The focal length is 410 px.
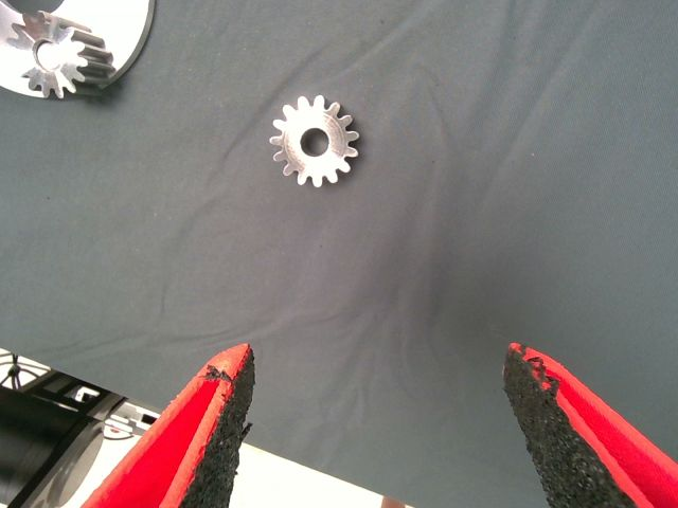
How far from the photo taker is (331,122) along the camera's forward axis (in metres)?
0.24

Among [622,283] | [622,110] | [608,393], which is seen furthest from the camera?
[608,393]

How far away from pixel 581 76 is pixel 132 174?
282 mm

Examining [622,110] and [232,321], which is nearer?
[622,110]

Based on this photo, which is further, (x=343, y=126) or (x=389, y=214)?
(x=389, y=214)

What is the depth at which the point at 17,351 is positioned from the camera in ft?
1.00

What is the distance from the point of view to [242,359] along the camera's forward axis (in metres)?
0.09

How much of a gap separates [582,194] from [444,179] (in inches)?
3.47

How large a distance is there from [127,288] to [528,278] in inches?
11.02

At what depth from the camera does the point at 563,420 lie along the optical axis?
70mm

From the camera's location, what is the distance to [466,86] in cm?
23.9

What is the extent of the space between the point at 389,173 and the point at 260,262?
0.348 feet

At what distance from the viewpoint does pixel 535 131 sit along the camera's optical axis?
246 mm

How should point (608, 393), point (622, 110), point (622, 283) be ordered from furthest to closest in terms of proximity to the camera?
point (608, 393), point (622, 283), point (622, 110)

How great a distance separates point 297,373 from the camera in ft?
1.00

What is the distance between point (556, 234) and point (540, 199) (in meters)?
0.03

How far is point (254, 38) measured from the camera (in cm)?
23.5

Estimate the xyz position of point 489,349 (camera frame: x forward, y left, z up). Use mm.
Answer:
(292, -104, -73)

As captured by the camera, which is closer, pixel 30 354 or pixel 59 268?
pixel 59 268

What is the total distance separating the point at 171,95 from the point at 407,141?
14.7cm

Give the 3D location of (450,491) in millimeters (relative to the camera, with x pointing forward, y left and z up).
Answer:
(336, -88, -203)

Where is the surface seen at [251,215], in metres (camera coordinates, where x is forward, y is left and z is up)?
(0.269, 0.062, 0.022)

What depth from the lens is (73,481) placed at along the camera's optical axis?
1.890 ft
